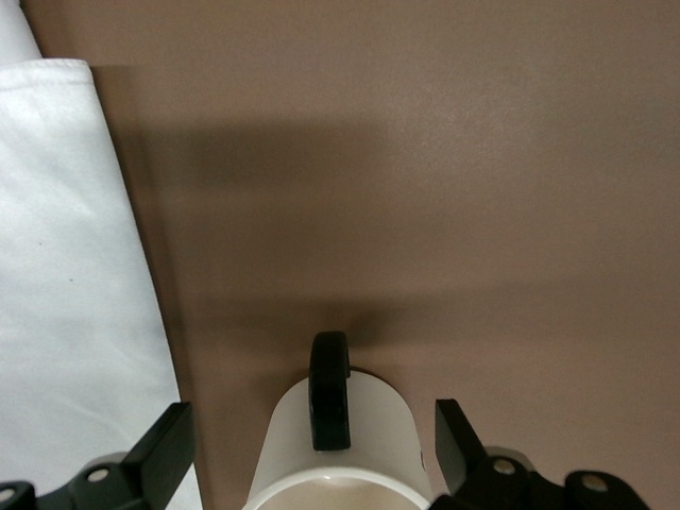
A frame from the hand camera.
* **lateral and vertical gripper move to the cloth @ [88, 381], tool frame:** left 142 mm, down 26 mm
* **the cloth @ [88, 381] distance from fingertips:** 166 mm
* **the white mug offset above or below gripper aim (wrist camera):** down 27 mm
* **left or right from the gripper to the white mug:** right
